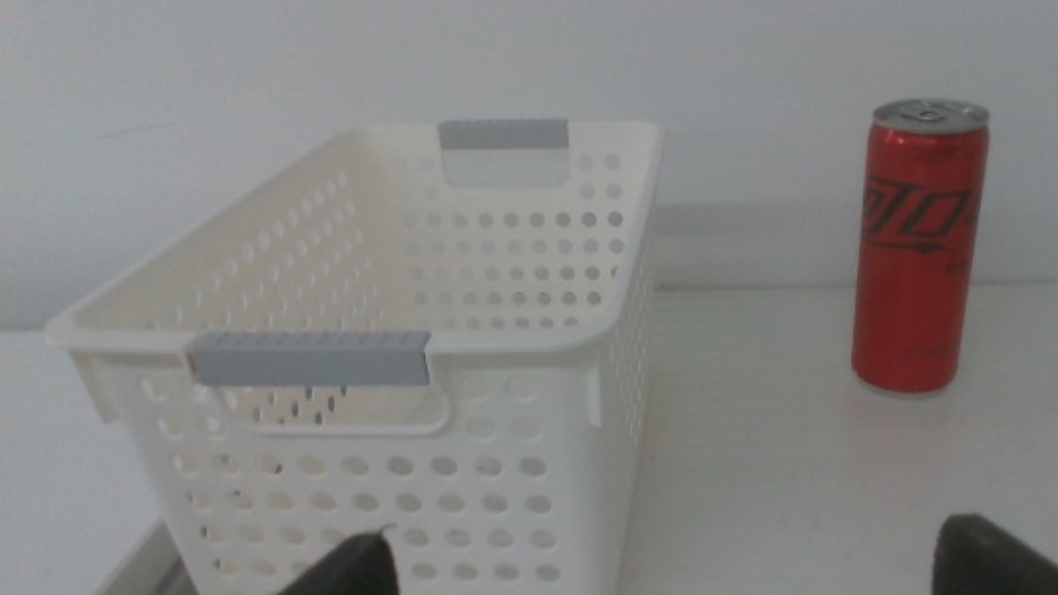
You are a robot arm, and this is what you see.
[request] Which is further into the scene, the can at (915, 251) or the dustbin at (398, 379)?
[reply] The can
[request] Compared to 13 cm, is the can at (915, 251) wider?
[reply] No
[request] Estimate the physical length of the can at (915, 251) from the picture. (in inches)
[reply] About 6 in
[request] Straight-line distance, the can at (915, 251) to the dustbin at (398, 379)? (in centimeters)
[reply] About 28 cm
